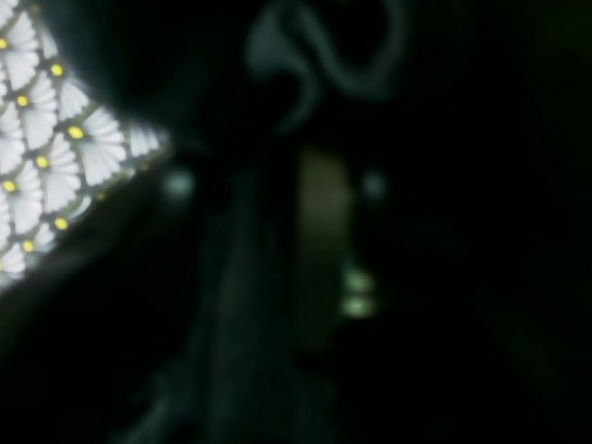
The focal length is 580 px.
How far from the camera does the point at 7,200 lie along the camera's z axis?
8.80 inches

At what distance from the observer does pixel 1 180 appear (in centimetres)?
22.4

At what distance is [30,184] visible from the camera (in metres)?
0.215

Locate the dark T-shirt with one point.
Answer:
[525,117]

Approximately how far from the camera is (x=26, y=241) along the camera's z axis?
0.721ft
